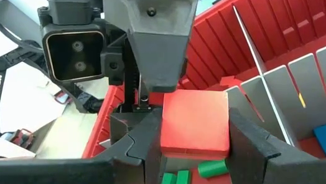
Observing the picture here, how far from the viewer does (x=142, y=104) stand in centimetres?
20.1

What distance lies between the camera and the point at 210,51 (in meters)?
0.47

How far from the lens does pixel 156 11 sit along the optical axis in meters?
0.13

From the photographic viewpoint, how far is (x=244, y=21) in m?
0.41

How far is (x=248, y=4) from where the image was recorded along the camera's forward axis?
1.272 feet

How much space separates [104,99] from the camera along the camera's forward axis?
0.47 metres

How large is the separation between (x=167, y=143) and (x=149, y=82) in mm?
31

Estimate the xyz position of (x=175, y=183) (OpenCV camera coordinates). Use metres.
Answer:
(0.028, 0.195, 0.434)

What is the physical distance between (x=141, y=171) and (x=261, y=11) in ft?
1.44

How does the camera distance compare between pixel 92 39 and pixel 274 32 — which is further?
pixel 274 32

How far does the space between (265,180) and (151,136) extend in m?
0.04

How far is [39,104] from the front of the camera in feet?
12.42

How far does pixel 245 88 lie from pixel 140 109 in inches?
5.58

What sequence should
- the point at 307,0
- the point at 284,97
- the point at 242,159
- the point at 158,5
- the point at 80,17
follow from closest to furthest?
the point at 242,159 < the point at 158,5 < the point at 80,17 < the point at 284,97 < the point at 307,0

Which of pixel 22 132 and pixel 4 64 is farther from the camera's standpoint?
pixel 22 132

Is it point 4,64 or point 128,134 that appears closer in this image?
point 128,134

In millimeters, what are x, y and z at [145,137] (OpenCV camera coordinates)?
(-6, 16, 72)

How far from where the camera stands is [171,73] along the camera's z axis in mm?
104

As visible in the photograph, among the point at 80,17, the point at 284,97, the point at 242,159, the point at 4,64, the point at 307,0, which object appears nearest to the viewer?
the point at 242,159

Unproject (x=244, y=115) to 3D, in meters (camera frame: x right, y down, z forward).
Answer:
(0.121, 0.034, 0.293)

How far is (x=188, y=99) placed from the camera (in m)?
0.10

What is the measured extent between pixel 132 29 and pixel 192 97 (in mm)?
55

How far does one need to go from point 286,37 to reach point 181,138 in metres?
0.45
